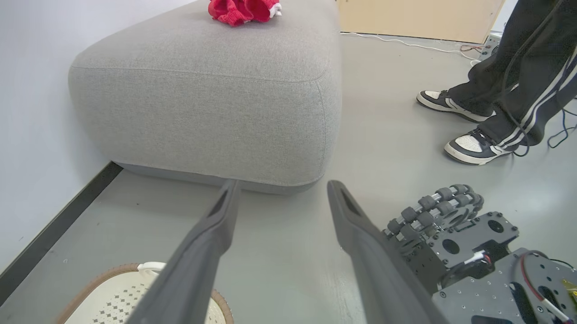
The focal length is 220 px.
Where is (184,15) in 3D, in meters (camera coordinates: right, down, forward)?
(-0.240, -0.332, 0.502)

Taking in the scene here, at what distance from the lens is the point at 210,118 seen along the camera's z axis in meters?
0.37

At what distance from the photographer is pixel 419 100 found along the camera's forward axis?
36.24 inches

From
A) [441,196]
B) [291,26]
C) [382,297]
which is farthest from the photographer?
[291,26]

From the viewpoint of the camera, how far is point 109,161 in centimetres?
57.5

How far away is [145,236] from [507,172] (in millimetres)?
999

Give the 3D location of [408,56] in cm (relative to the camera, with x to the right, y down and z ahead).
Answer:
(74.0, -62.6, 135.4)

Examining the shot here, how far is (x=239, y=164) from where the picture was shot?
1.415 ft

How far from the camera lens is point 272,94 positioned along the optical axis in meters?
0.34

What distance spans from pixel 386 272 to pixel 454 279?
359mm

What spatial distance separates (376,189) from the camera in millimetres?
591

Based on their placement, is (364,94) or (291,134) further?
(364,94)

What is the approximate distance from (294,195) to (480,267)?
0.37 m

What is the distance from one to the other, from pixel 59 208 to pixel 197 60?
0.46 meters

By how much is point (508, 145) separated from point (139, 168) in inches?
40.09

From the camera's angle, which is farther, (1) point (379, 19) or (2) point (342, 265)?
(1) point (379, 19)

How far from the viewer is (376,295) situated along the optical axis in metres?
0.06

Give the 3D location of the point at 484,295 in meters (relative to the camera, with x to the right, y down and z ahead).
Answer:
(0.270, 0.191, 0.293)

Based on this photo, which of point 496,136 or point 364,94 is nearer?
point 496,136

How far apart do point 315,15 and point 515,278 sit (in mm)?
632

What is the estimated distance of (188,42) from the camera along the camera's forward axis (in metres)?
0.38

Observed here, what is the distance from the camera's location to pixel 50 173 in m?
0.44

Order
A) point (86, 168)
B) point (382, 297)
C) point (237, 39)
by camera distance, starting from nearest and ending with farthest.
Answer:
point (382, 297) → point (237, 39) → point (86, 168)
